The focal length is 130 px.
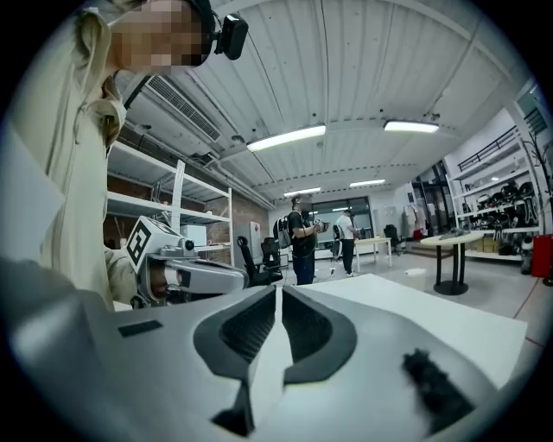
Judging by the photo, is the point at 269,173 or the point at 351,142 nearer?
the point at 351,142

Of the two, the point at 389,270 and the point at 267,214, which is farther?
the point at 267,214

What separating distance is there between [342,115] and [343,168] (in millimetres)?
1909

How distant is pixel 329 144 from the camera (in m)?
2.370

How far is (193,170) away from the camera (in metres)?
2.096

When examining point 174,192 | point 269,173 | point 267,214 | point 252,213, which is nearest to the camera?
point 174,192

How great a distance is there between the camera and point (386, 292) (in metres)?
0.413

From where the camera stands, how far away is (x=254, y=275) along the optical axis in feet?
5.959

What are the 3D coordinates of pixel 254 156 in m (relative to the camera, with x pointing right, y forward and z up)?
(-0.487, 2.593, 1.351)

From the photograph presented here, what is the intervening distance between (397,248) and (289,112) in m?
5.194

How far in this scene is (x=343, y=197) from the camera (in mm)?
4709

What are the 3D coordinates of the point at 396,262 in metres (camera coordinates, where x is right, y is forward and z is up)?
(3.227, 2.731, -1.164)

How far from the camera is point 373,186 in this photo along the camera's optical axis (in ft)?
14.262

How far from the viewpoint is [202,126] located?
1.396m

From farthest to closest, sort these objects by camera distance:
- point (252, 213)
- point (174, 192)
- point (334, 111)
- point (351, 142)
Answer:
point (252, 213), point (351, 142), point (334, 111), point (174, 192)

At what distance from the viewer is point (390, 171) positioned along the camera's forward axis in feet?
10.826

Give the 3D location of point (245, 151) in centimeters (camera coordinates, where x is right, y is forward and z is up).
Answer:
(-56.8, 215.8, 123.7)

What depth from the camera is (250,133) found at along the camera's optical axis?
1.976 metres

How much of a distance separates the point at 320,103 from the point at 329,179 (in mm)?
2411

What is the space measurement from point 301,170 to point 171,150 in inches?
115.52

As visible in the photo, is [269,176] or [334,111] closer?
[334,111]

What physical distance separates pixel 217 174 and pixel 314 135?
1.912m

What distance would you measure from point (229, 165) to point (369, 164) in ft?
12.103
